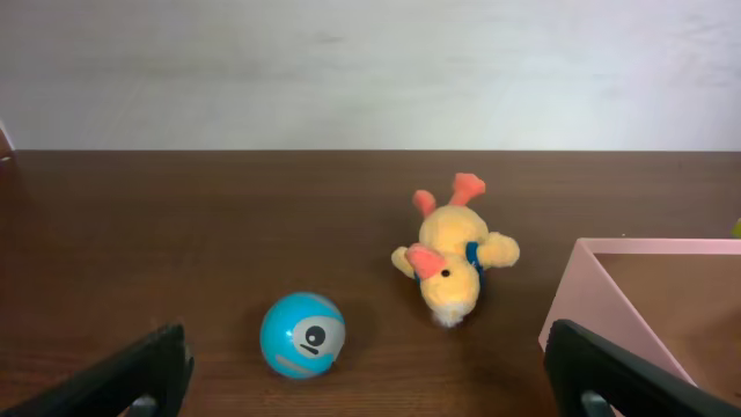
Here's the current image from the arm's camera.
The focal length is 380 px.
[request] For my lab report, what is the width of the blue ball, in centimetres?
[reply] 5.5 centimetres
[request] Which is further into the scene, the yellow plush duck or the blue ball?
[reply] the yellow plush duck
